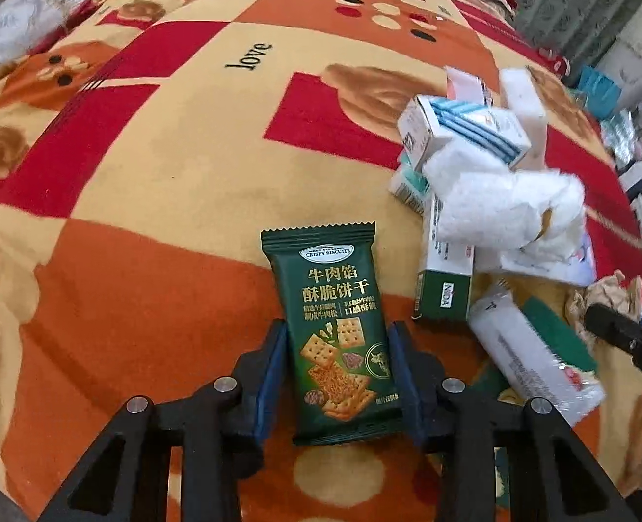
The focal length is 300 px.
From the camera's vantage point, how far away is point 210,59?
206 millimetres

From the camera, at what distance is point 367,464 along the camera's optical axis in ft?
0.357

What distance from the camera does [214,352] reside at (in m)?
0.121

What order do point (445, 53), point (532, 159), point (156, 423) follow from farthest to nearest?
point (445, 53)
point (532, 159)
point (156, 423)

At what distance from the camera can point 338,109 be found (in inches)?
7.72

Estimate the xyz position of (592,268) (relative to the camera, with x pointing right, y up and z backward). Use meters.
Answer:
(0.183, -0.006, -0.144)

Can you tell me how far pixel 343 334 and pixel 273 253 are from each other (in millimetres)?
45

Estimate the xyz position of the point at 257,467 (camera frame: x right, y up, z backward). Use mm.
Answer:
(-27, -86, -103)

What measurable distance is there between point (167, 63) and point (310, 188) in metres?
0.193

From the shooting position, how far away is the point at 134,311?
0.397 feet

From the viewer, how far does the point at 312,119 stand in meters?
0.188

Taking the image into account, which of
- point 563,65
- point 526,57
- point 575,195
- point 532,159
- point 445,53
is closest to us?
point 575,195

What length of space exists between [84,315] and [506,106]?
30.2cm

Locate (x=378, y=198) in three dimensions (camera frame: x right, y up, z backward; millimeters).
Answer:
(33, 36, -167)

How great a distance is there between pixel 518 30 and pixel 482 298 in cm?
234.8

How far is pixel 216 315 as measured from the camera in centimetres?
12.8

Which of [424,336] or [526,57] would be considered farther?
[526,57]

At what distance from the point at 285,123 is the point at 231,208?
7.3 cm

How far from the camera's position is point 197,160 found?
0.527 ft

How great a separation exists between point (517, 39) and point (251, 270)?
772 mm

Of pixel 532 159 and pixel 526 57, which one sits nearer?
pixel 532 159

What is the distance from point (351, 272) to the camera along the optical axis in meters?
0.127

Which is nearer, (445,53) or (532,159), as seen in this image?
(532,159)
